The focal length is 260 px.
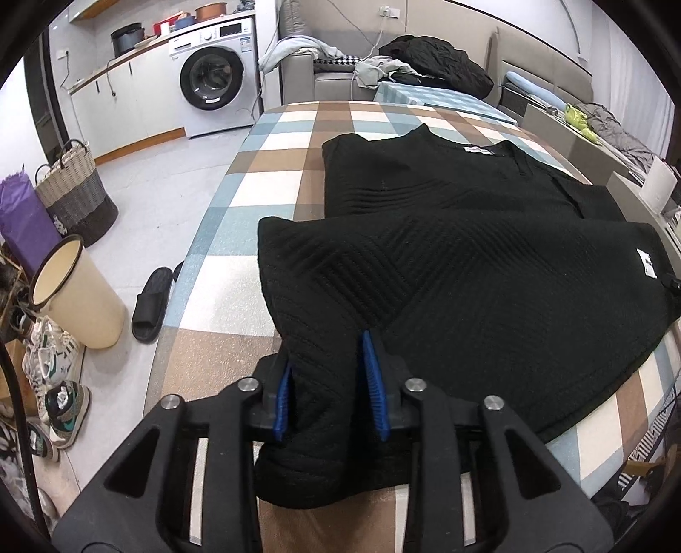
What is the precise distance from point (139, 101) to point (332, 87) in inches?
73.48

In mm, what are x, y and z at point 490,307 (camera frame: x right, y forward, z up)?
(104, 148, -27)

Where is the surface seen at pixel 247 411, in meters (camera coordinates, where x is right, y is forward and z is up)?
(-0.026, 0.067, -0.043)

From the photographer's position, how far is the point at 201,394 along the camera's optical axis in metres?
0.132

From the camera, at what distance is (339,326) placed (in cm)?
12.4

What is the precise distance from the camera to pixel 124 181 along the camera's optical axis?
1.467m

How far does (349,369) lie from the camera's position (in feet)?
0.360

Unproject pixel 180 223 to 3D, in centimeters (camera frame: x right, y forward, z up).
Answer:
(-70.7, 105.8, 20.2)

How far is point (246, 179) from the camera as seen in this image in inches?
11.43

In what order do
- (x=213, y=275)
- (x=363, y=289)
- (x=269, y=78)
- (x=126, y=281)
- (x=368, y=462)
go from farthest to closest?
(x=269, y=78) > (x=126, y=281) > (x=213, y=275) > (x=363, y=289) > (x=368, y=462)

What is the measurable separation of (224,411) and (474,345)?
13.5cm

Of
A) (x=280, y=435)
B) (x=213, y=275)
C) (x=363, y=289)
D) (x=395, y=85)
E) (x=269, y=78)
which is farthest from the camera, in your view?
(x=269, y=78)

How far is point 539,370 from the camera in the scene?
4.60 inches

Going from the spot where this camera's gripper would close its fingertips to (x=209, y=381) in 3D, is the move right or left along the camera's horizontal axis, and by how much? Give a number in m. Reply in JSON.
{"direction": "left", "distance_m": 0.077}

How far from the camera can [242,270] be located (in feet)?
0.652

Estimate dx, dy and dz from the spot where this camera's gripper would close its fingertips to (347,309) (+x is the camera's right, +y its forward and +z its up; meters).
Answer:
(0.008, 0.003, 0.013)

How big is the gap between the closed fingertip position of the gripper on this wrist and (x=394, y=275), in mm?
49

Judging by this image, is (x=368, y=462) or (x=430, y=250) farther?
(x=430, y=250)

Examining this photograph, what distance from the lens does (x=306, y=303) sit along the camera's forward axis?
12.4 cm

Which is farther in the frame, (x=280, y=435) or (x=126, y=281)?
(x=126, y=281)

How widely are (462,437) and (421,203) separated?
206 millimetres

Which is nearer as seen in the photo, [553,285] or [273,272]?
[273,272]

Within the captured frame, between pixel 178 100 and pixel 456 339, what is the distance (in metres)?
2.578

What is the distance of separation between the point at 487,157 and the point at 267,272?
15.41 inches

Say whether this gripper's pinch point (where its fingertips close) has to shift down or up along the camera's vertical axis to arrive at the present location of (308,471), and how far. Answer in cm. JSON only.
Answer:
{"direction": "down", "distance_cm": 4.6}

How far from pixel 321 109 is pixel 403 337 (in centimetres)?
52.0

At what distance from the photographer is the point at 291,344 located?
108 mm
